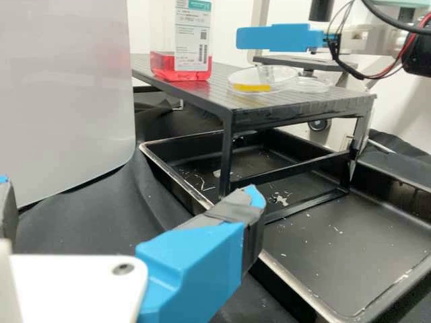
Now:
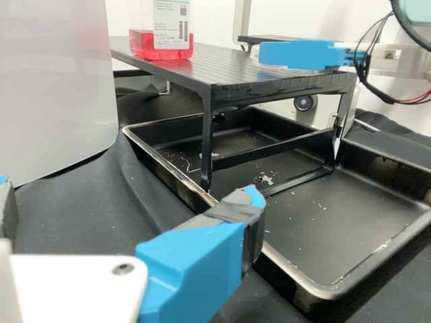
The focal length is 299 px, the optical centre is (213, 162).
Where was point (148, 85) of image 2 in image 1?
[162, 100]
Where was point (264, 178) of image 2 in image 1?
[278, 199]
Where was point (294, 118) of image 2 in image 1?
[308, 137]
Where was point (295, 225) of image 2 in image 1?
[311, 249]
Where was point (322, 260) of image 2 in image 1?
[340, 287]
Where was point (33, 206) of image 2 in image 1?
[52, 222]
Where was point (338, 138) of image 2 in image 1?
[353, 161]
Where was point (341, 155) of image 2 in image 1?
[356, 177]
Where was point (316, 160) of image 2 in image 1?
[331, 182]
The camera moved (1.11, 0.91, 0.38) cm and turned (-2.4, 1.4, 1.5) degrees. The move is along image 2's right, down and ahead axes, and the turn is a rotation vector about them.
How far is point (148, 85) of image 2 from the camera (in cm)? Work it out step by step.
Match in image 1: (162, 100)
Lens distortion: small
Without the rotation = (162, 100) rotated by (2.4, -1.4, -1.5) degrees = (152, 88)
Disparity in x = 152 - 148 = 4 px, too small to triangulate
Depth ≈ 96.4 cm
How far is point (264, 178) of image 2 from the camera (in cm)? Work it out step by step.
Match in image 1: (278, 199)
Lens distortion: small
Without the rotation = (278, 199) rotated by (2.4, -1.4, -1.5) degrees = (271, 185)
Disparity in x = 271 - 264 = 7 px, too small to triangulate
Depth ≈ 44.7 cm
